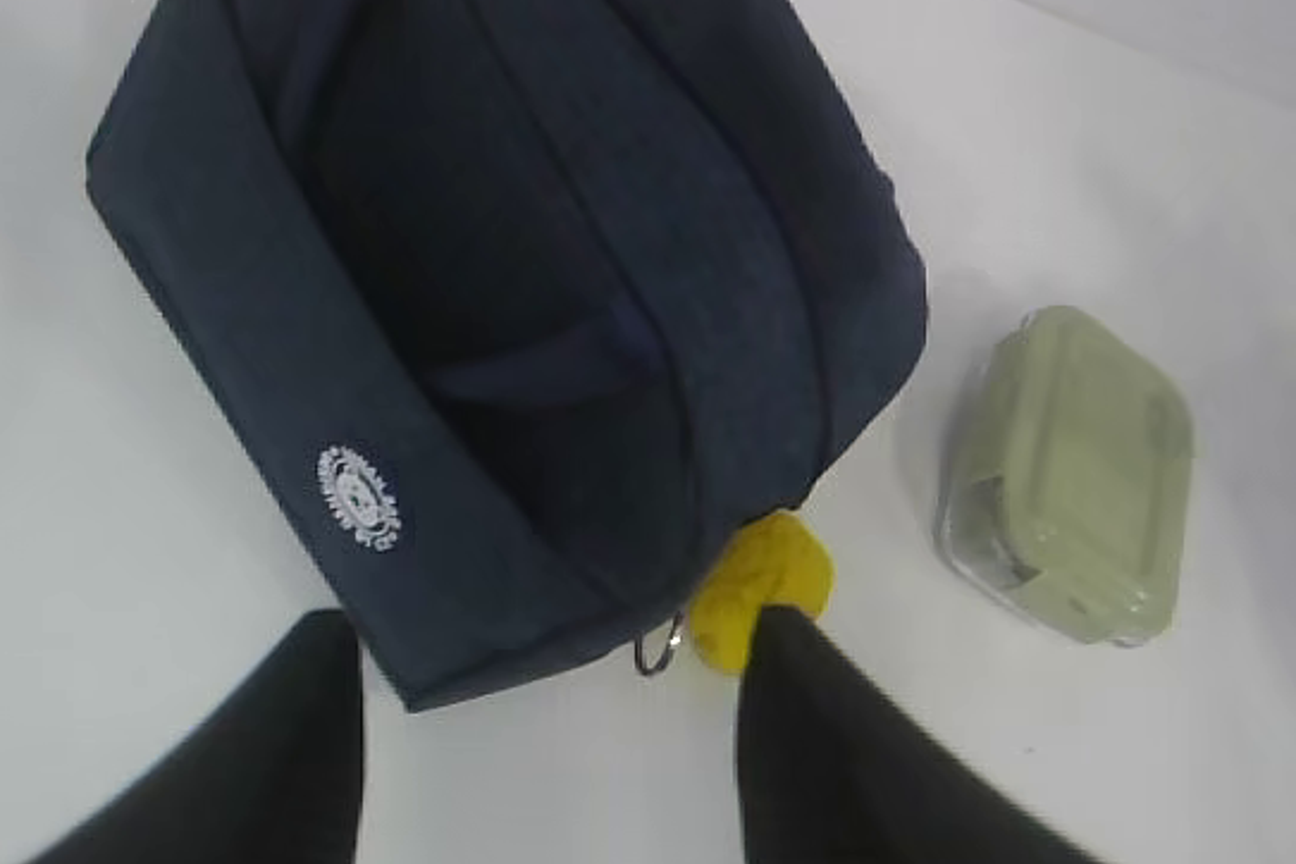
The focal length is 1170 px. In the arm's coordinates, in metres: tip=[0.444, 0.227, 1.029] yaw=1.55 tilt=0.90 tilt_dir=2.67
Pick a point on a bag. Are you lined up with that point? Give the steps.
Bag: at (488, 180)
Where the gripper would land, going straight down: (90, 819)
Error right in the picture ≈ 0.035 m
Error up in the picture ≈ 0.126 m
Picture right, in the arm's axes = (cos(yaw), sin(yaw)) = (cos(1.55), sin(1.55)) = (0.021, 1.000)
Picture up, in the arm's axes = (-sin(yaw), cos(yaw)) = (-1.000, 0.021)
Move = error right × picture right + error up × picture up = 0.035 × (0.021, 1.000) + 0.126 × (-1.000, 0.021) = (-0.125, 0.038) m
New position = tip + move = (0.444, 0.227) + (-0.125, 0.038) = (0.319, 0.265) m
Distance to move = √((-0.125)² + 0.038²) = 0.131 m
Lined up (within 0.02 m)? 0.131 ≥ 0.02, so no
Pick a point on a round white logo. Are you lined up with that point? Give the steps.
Round white logo: at (354, 490)
Where the gripper would land, going straight down: (90, 819)
Error right in the picture ≈ 0.046 m
Error up in the picture ≈ 0.085 m
Picture right, in the arm's axes = (cos(yaw), sin(yaw)) = (cos(1.55), sin(1.55)) = (0.021, 1.000)
Picture up, in the arm's axes = (-sin(yaw), cos(yaw)) = (-1.000, 0.021)
Move = error right × picture right + error up × picture up = 0.046 × (0.021, 1.000) + 0.085 × (-1.000, 0.021) = (-0.084, 0.048) m
New position = tip + move = (0.444, 0.227) + (-0.084, 0.048) = (0.360, 0.275) m
Distance to move = √((-0.084)² + 0.048²) = 0.097 m
Lined up (within 0.02 m)? 0.097 ≥ 0.02, so no
